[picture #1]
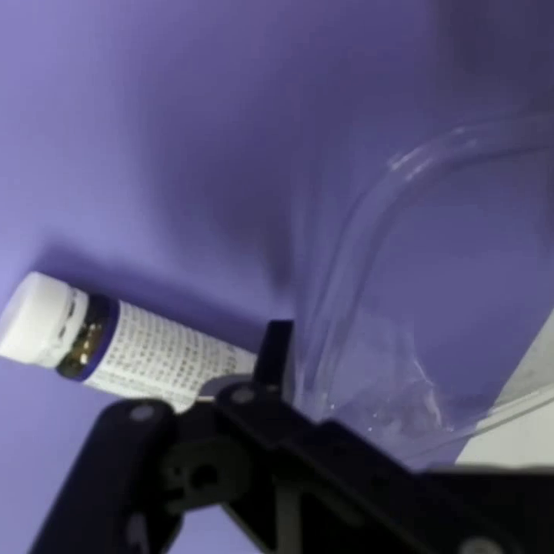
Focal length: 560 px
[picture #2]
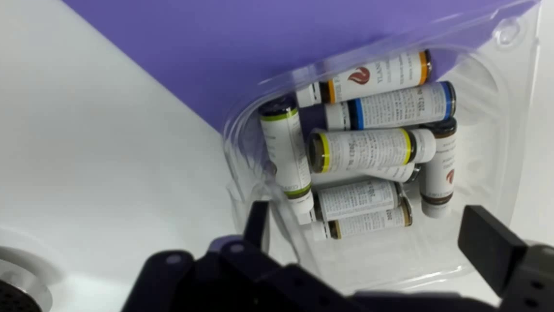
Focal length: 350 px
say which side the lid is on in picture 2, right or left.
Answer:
Right.
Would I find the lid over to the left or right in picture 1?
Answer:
Left.
